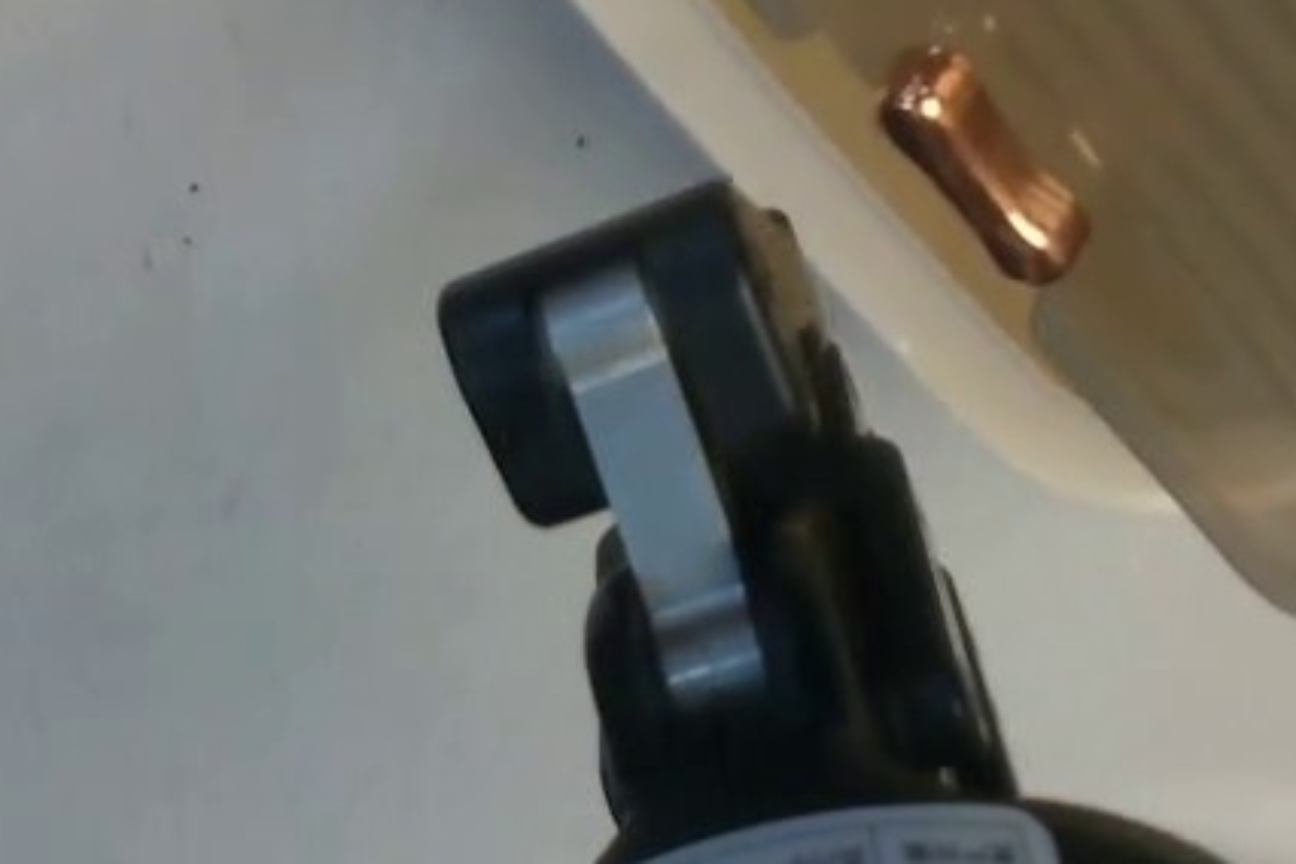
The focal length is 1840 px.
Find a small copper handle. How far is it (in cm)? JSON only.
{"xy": [938, 114], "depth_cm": 27.5}
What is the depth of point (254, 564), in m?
0.59
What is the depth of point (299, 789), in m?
0.65
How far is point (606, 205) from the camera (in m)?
0.53
